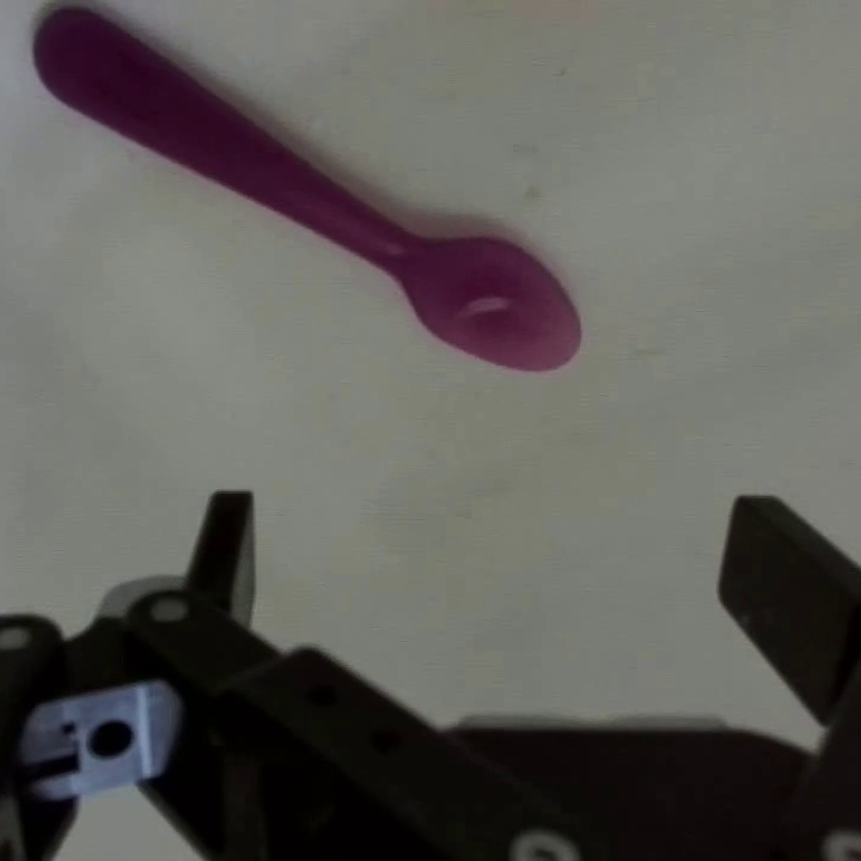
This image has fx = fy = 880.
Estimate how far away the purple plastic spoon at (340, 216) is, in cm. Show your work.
Real size: about 16.4 cm
Endpoints: (34, 47), (577, 347)
Apparent size = sqrt((577 - 34)^2 + (347 - 47)^2) = 620 px
Distance from the camera = focal length * real size / apparent size = 880 * 16.4 / 620 = 23.3 cm
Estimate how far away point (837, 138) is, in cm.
22.1
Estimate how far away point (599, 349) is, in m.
0.259
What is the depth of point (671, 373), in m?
0.264
